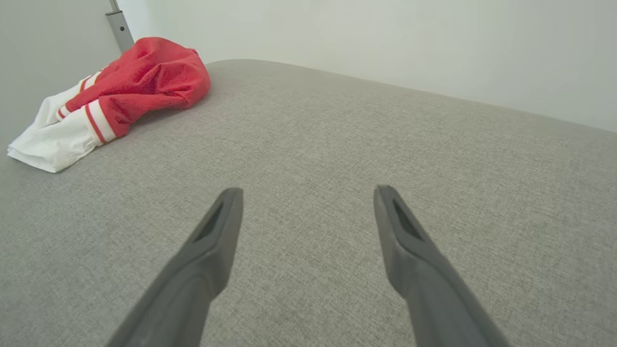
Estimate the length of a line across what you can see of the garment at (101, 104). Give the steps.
Real span ≈ 21.7 cm
Opposite edges: (7, 151), (199, 56)
Span in pixels = sqrt((199 - 7)^2 + (151 - 56)^2) = 214 px
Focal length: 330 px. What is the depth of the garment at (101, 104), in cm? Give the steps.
Depth = focal length * real span / span in pixels = 330 * 21.7 / 214 = 33.5 cm
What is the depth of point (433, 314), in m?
0.069
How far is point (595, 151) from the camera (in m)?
0.246
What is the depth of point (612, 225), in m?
0.181
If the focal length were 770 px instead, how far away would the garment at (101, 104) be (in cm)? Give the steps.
Depth = focal length * real span / span in pixels = 770 * 21.7 / 214 = 78.1 cm
